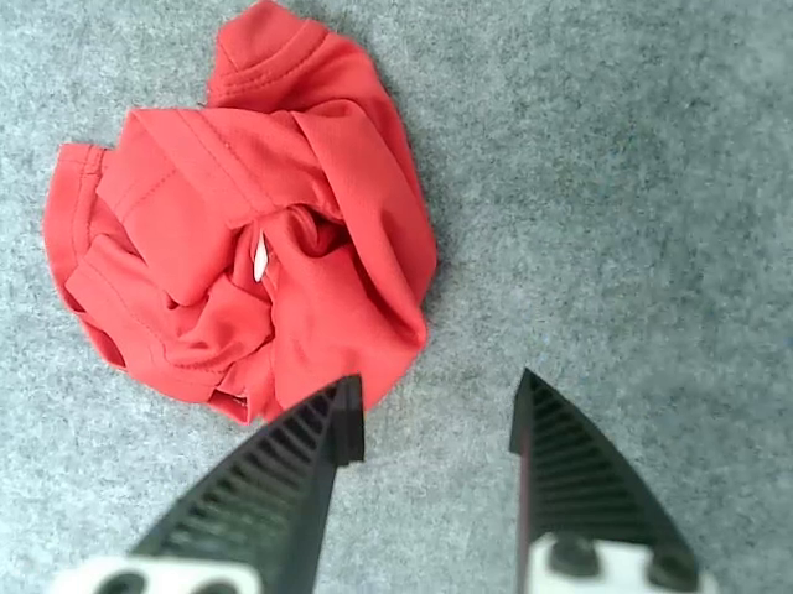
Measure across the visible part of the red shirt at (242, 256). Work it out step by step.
Actual size: about 15.9 cm
Edge pixels: (107, 358), (404, 135)
Size in the image = sqrt((404 - 107)^2 + (358 - 135)^2) = 371 px
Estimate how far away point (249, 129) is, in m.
0.178
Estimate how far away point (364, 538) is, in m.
0.265
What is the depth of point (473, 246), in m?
0.244
